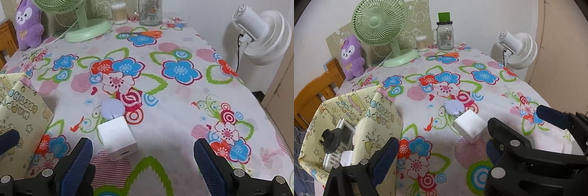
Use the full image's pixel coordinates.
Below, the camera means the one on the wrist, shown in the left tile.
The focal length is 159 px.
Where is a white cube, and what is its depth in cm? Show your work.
Position in the image: (117, 138)
Opposite edges: (103, 145), (131, 131)
Apparent size = √((131 − 103)² + (145 − 131)²) = 31 px
Actual size ≈ 3.8 cm
Depth = focal length × actual size / apparent size = 159 × 3.8 / 31 = 19.5 cm
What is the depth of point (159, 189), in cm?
16.1
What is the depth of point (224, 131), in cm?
20.6
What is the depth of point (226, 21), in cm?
63.6
